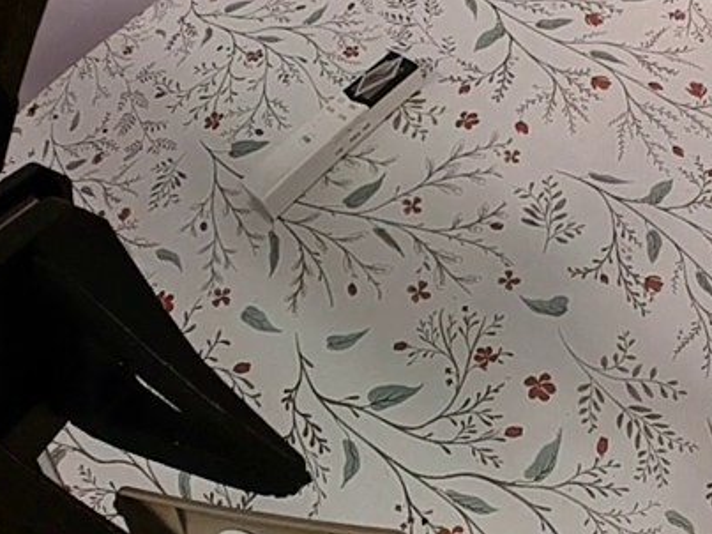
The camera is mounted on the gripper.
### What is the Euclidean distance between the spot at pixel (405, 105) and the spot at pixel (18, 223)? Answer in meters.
Estimated: 0.347 m.

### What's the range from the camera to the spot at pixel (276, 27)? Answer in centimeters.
Approximately 52.0 cm.

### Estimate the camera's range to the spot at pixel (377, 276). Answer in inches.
It's about 14.8 in away.

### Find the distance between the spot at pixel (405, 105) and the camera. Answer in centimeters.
It's 43.6 cm away.

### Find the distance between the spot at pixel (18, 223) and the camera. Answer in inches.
Somewhere near 5.0 in.

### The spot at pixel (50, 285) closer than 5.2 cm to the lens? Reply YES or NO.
NO

